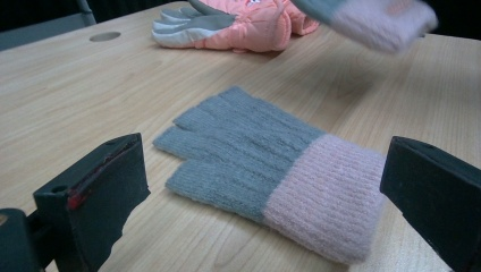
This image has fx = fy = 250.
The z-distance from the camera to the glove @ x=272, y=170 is 15.4 cm.
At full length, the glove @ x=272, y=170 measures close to 15.4 cm.
